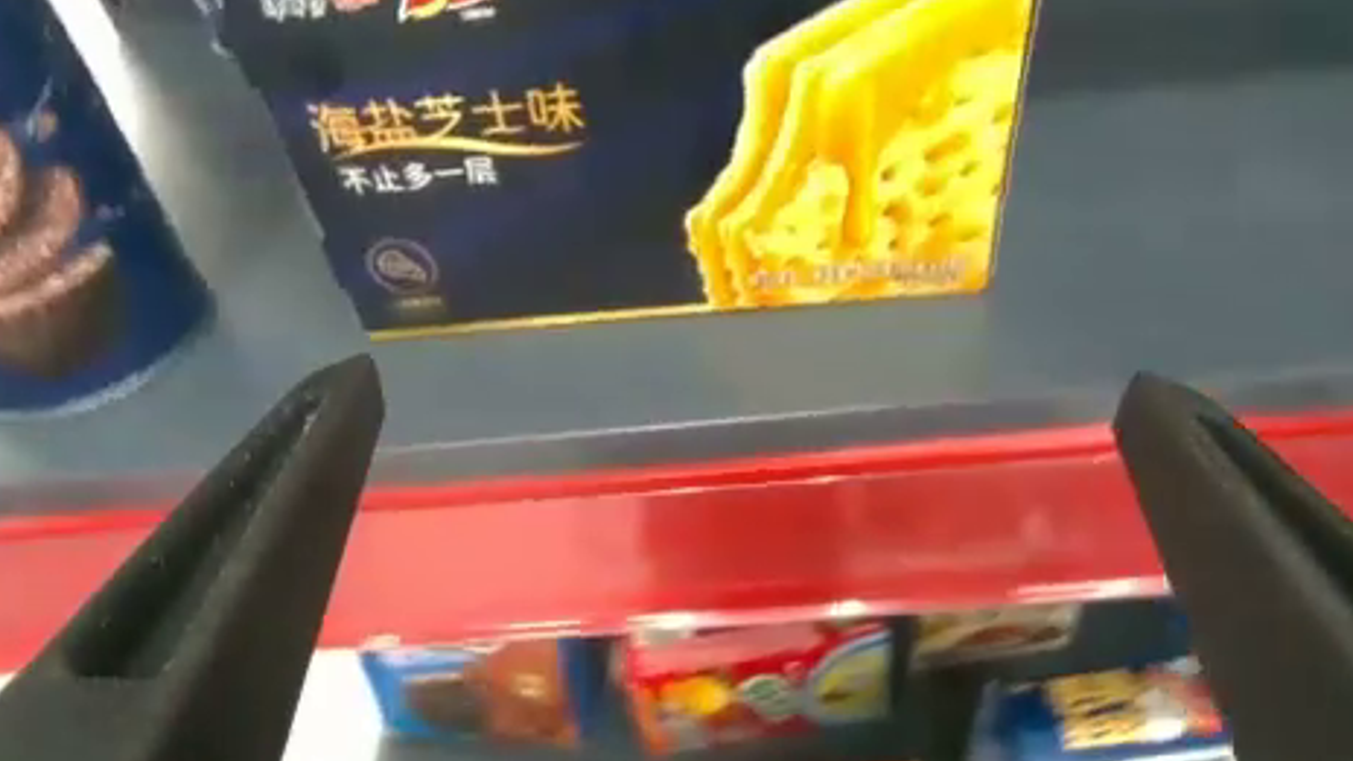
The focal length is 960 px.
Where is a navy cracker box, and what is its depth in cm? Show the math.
Position in the image: (645, 115)
Opposite edges: (278, 123), (1013, 123)
Apparent size = 1013 − 278 = 735 px
Real size ≈ 15.3 cm
Depth = focal length × real size ÷ apparent size = 960 × 15.3 ÷ 735 = 20.0 cm
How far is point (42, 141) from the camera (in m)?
0.202
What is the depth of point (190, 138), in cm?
31.9
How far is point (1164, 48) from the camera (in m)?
0.315
